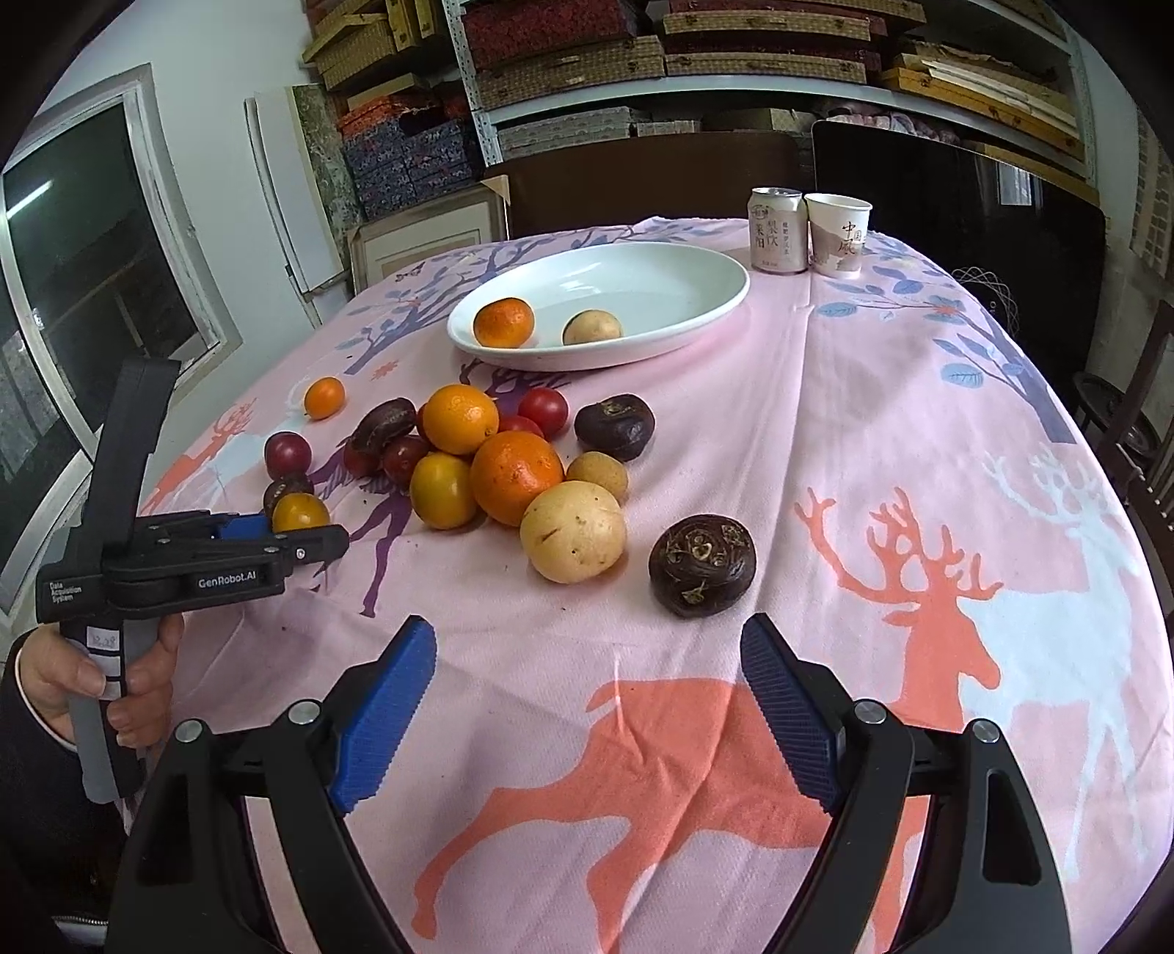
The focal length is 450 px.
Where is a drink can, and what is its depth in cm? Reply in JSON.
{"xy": [776, 213], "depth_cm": 35.6}
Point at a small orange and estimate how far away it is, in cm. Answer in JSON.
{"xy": [515, 465], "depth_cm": 19.9}
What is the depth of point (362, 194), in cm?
125.3
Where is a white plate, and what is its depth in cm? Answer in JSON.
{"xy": [666, 293], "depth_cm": 38.3}
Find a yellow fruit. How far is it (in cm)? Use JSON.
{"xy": [442, 488], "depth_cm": 20.8}
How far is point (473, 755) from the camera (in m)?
0.142
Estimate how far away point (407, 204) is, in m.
1.266
